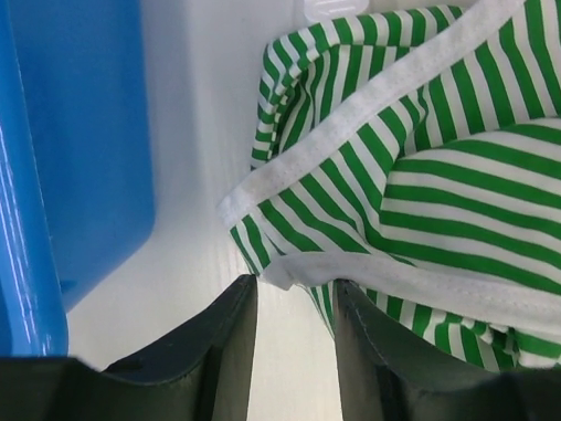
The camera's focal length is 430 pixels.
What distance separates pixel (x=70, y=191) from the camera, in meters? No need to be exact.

0.16

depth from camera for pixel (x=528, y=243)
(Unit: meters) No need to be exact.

0.13

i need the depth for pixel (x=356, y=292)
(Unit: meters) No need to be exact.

0.12

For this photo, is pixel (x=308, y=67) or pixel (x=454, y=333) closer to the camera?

pixel (x=454, y=333)

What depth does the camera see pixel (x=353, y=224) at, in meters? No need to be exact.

0.14

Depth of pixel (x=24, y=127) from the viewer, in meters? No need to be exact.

0.13

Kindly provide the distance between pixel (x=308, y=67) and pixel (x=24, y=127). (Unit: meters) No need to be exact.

0.11

